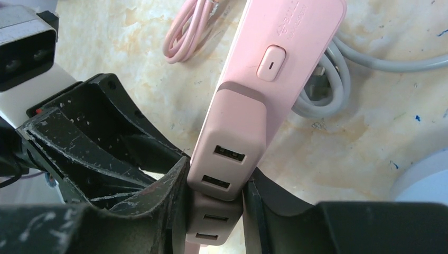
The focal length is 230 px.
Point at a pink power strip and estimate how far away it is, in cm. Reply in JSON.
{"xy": [288, 27], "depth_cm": 9.2}
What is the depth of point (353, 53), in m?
0.172
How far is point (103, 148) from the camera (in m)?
0.197
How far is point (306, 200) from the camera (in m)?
0.188
